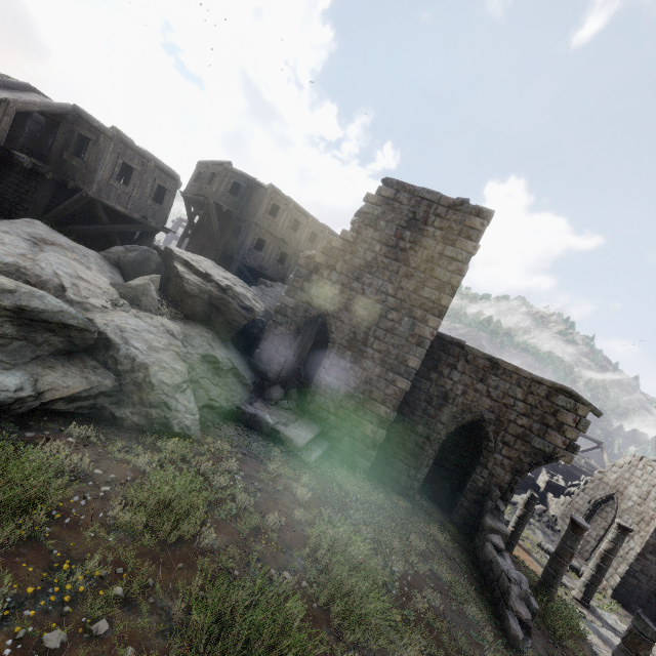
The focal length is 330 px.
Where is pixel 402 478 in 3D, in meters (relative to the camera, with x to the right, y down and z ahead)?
(2.89, 5.84, 12.77)

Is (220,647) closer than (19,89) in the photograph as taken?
Yes

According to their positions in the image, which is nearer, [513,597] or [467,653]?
[467,653]

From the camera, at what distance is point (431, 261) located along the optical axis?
11945 millimetres

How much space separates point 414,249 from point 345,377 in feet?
17.8

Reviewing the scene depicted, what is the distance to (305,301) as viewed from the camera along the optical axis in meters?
13.1

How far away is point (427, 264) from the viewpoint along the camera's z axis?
471 inches

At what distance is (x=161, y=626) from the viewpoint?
12.2 feet

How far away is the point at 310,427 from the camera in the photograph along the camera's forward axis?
38.8 feet

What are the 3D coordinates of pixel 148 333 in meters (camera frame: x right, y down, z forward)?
(-4.95, 0.16, 9.03)

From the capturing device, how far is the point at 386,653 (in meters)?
5.16

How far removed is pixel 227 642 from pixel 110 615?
1304mm

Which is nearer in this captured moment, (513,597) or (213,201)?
(513,597)

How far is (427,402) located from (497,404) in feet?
8.06

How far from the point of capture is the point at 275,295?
20203 mm

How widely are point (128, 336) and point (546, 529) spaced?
26741 mm

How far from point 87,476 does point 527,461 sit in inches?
510

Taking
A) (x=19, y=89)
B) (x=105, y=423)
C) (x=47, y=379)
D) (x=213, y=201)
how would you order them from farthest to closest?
(x=213, y=201) > (x=19, y=89) > (x=105, y=423) > (x=47, y=379)

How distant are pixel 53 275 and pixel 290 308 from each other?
7380 millimetres

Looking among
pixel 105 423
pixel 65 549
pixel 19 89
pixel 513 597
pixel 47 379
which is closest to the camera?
pixel 65 549

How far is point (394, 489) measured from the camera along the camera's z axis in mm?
12812

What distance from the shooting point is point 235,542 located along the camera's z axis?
5586mm

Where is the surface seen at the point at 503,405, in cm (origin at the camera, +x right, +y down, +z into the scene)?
(644, 284, 1202)
